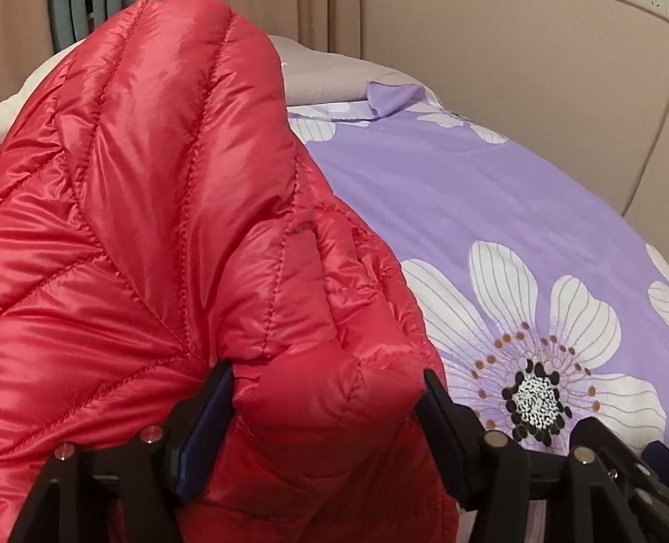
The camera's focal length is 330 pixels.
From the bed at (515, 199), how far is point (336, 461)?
Looks like 11 in.
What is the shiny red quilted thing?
It looks like a padded puffer jacket or a similar quilted item.
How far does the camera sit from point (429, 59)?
Around 34 in.
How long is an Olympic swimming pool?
50 metres
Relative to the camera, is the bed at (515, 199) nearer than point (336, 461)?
No.
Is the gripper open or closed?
Partly open, pinching fabric
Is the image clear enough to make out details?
Yes, it is evenly lit and reasonably sharp, with stitching and printed patterns visible.
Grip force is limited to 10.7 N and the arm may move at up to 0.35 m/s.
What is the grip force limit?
The grip force limit is 10.7 N.
